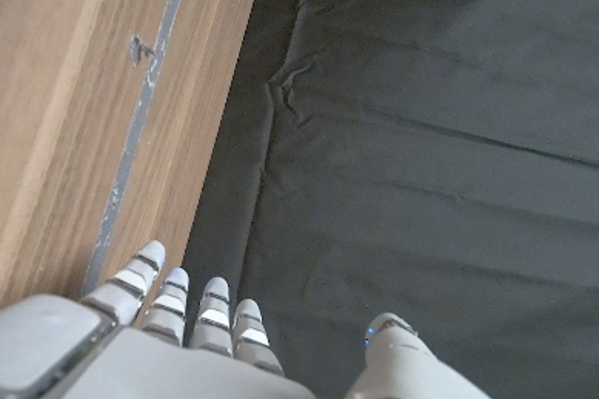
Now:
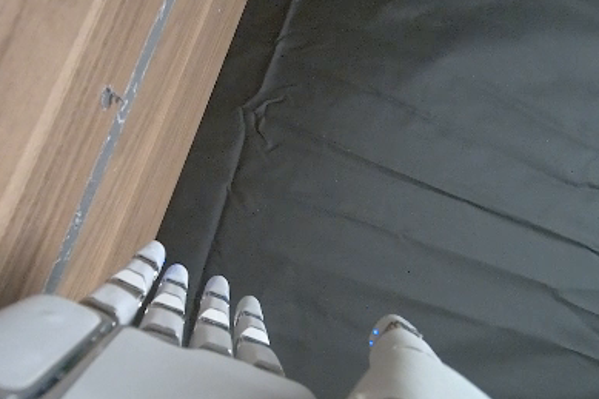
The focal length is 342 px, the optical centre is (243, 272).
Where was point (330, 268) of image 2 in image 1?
[381, 243]
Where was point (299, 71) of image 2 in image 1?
[325, 35]
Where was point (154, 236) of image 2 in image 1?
[189, 228]
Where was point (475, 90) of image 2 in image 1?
[526, 25]
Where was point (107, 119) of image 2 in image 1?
[137, 77]
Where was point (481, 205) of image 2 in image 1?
[548, 152]
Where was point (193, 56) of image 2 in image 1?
[216, 22]
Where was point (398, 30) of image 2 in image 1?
out of view
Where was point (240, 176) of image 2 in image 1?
[273, 155]
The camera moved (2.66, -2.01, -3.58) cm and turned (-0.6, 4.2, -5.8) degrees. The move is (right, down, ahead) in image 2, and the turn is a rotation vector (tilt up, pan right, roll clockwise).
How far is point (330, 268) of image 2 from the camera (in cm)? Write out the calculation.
Same point in image 1: (381, 243)
Lens distortion: small
Without the rotation = (381, 243) rotated by (0.6, -4.2, 5.8) degrees = (355, 253)
Parallax in x = 355 - 330 = 25 px
Pixels from centre = 355 - 243 = 112 px
Depth = (focal length · move right - pixels from centre · move ahead) / parallax = (342 · 2.66 - 112 · (-3.58)) / 25 = (909.72 - (-400.96)) / 25 = 1310.68 / 25 = 52.4 cm
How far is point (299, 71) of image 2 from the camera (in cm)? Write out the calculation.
Same point in image 1: (325, 35)
Lens distortion: small, but non-square pixels can throw off triangulation
Depth ≈ 54.8 cm
